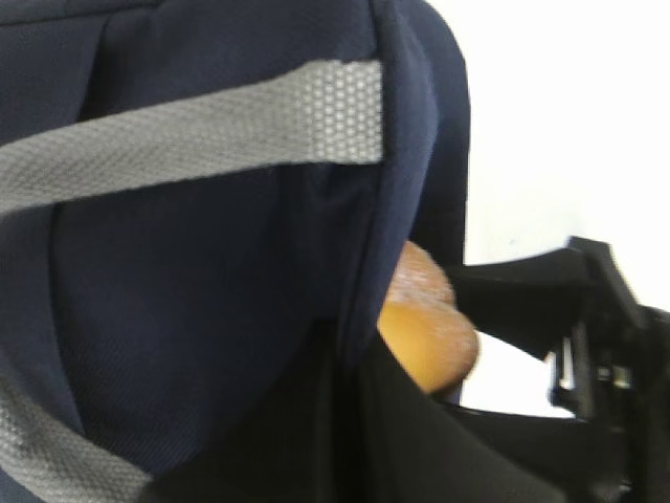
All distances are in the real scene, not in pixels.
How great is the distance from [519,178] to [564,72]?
0.117 metres

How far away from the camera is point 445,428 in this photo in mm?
75

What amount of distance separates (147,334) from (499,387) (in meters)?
0.417

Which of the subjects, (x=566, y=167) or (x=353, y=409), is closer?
(x=353, y=409)

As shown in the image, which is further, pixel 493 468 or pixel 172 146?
pixel 172 146

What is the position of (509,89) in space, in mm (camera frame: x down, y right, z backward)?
(-129, 155, -462)

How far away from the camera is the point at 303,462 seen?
6.3 centimetres

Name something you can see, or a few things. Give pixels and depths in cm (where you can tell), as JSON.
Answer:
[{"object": "grey handle strap", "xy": [200, 130], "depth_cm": 10.6}, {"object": "bread", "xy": [429, 330]}]

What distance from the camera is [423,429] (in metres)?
0.074

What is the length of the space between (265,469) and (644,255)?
62.5 cm

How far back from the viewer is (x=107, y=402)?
130 mm

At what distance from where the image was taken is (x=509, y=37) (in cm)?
46.1

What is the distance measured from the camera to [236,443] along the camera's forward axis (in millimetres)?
68

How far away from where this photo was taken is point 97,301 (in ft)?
0.417

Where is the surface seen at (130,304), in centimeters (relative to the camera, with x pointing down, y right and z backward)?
(1.7, -5.0, -12.7)

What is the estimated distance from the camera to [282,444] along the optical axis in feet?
0.223

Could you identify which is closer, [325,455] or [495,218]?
[325,455]
